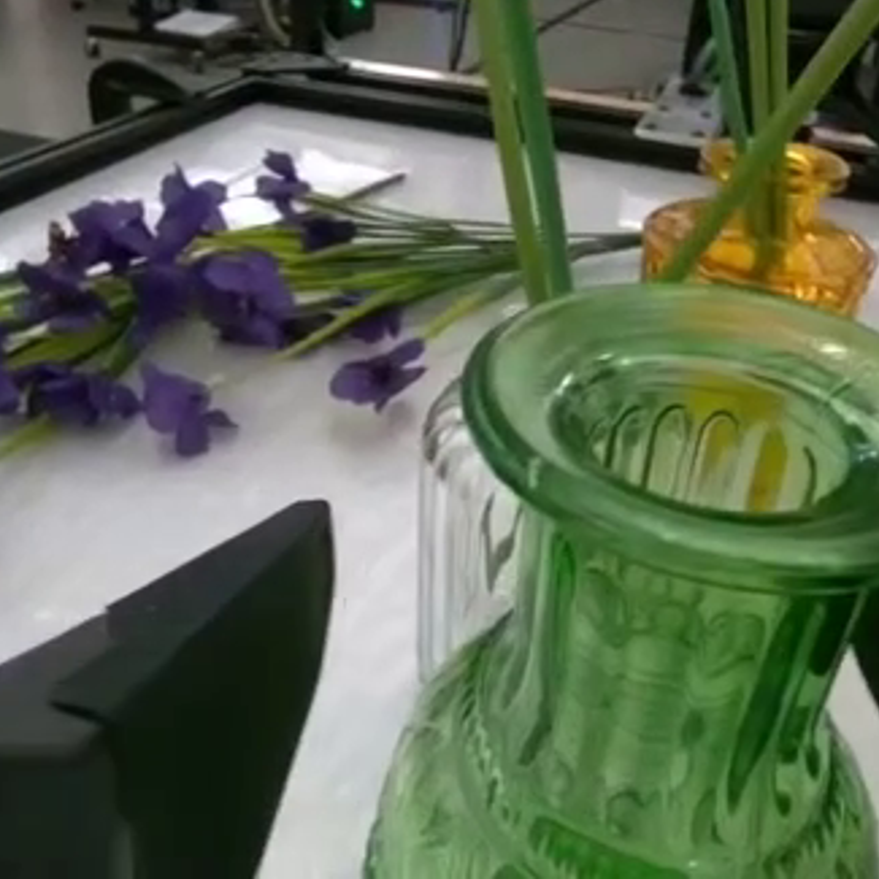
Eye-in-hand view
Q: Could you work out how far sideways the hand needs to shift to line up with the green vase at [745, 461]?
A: 1.9 cm to the right.
